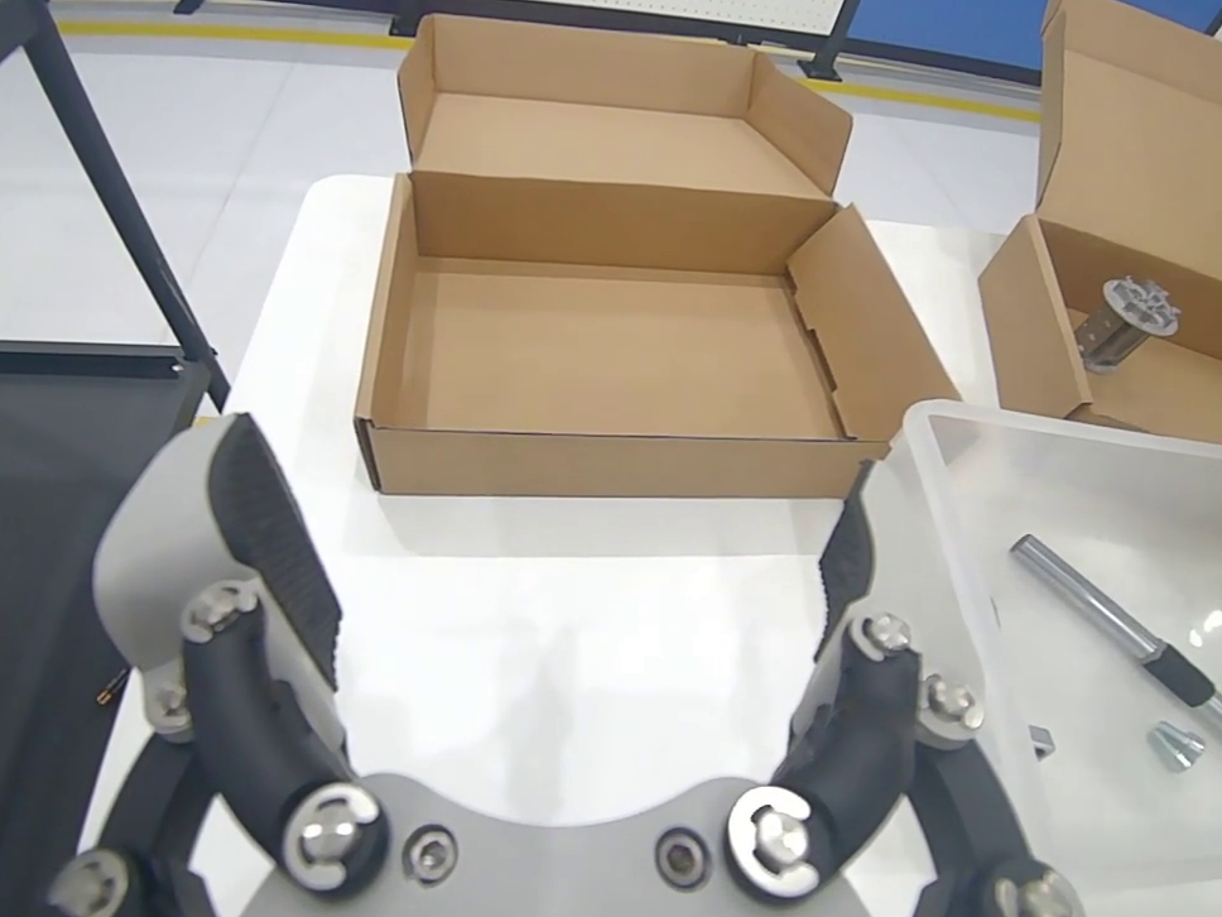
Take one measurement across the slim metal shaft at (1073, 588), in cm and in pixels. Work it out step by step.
Real size ≈ 9.8 cm
Endpoints: (1016, 542), (1157, 655)
Size in the image = √((1157 − 1016)² + (655 − 542)²) = 181 px
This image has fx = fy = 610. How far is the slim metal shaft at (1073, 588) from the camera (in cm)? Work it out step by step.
Depth = focal length × real size / size in the image = 610 × 9.8 / 181 = 33.0 cm
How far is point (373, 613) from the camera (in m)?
0.30
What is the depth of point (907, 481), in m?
0.28
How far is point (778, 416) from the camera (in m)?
0.40
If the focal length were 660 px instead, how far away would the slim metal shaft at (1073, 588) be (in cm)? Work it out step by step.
Depth = focal length × real size / size in the image = 660 × 9.8 / 181 = 35.7 cm
